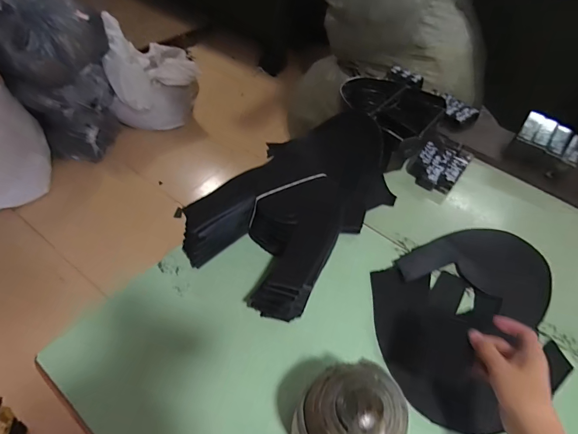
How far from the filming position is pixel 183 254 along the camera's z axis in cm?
59.9

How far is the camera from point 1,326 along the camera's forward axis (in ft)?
3.992

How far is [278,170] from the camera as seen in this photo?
638mm

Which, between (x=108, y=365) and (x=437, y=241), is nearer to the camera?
(x=108, y=365)

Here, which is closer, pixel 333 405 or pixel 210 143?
pixel 333 405

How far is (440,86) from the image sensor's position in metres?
1.324

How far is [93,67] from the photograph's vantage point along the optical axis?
155.5cm

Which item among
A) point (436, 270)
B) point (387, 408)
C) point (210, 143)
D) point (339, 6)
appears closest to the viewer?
point (387, 408)

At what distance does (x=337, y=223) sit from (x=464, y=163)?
1.282 feet

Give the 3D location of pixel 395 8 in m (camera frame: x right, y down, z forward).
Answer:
(0.399, -0.784, 1.293)

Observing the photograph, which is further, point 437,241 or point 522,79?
point 522,79

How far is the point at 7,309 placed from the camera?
124.7 cm

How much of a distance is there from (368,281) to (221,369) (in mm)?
277

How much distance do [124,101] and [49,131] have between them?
1.240 feet

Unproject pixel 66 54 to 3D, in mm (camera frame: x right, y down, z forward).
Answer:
(-904, -657, 1393)

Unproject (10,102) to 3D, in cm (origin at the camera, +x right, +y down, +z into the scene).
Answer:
(-110.7, -45.6, 136.4)

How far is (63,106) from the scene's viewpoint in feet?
5.257

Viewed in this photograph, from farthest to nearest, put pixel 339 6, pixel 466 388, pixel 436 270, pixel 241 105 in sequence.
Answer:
1. pixel 241 105
2. pixel 339 6
3. pixel 436 270
4. pixel 466 388

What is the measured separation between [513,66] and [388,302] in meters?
1.034

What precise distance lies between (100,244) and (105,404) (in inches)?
50.10

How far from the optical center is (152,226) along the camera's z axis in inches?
65.65

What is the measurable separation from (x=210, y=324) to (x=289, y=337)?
12.5 centimetres

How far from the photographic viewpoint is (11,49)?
1.439 m
